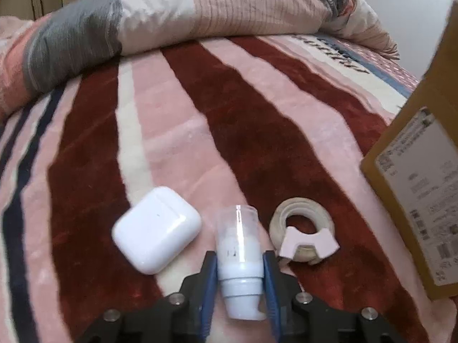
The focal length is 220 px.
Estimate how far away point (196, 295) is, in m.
0.082
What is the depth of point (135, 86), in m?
0.229
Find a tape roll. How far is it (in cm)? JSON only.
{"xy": [297, 206], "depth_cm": 14.4}
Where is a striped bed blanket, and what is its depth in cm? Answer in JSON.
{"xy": [261, 122], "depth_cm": 19.0}
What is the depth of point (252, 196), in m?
0.153
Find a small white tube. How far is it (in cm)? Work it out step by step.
Location: (239, 255)
Edges: (217, 264), (262, 262)
Apparent size = sqrt((262 - 217)**2 + (264 - 262)**2) = 45 px
True size ~ 2.3 cm
Distance = focal length * true size / apparent size = 220 * 2.3 / 45 = 11.2 cm
